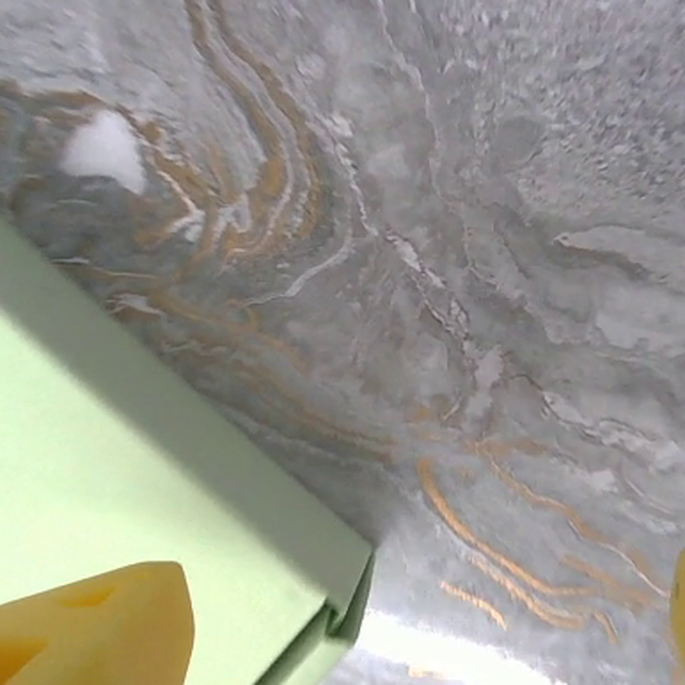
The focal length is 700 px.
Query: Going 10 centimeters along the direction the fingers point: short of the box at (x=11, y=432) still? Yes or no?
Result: No.
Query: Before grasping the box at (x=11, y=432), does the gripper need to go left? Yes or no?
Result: Yes.
